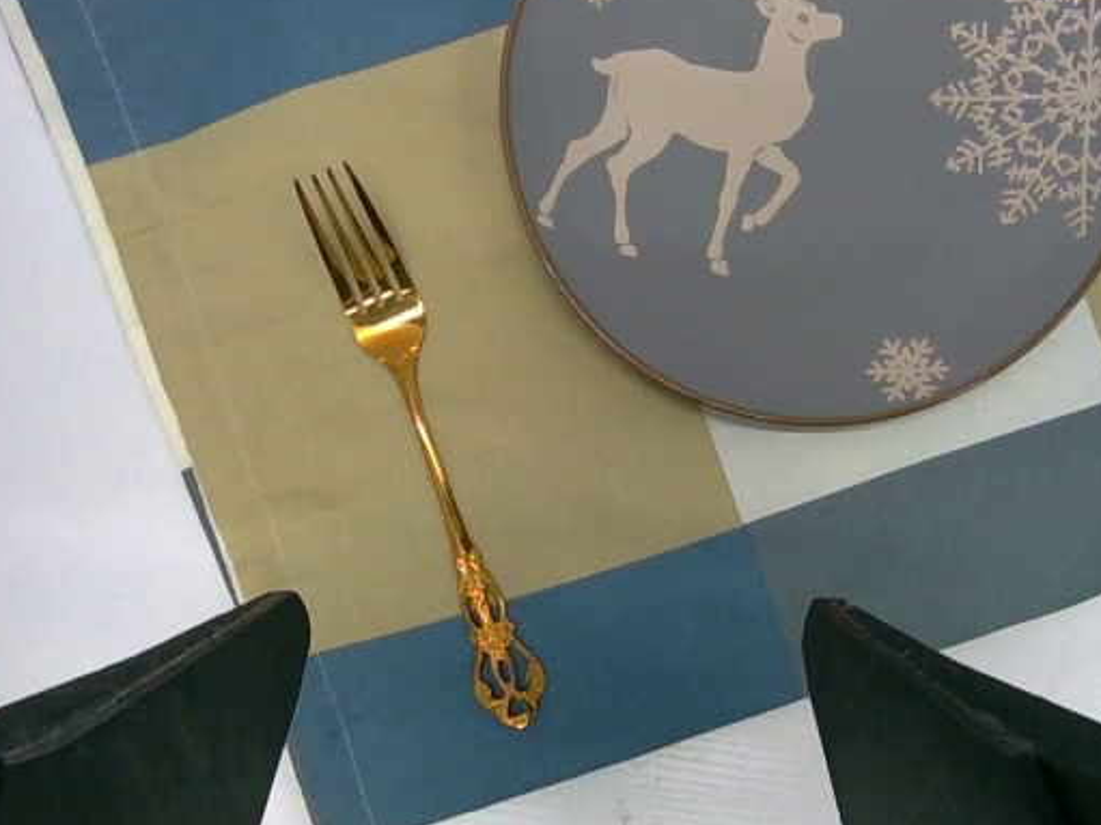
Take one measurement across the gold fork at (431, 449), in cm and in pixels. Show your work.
Actual size: about 21.1 cm
Endpoints: (331, 168), (529, 724)
Size in the image = sqrt((529 - 331)^2 + (724 - 168)^2) = 590 px
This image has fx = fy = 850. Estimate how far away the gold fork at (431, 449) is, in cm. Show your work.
Depth = focal length * actual size / size in the image = 850 * 21.1 / 590 = 30.4 cm
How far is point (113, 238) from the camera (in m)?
0.302
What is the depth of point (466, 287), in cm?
29.8
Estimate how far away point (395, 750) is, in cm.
30.5
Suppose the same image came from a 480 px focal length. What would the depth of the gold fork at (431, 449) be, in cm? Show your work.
Depth = focal length * actual size / size in the image = 480 * 21.1 / 590 = 17.2 cm
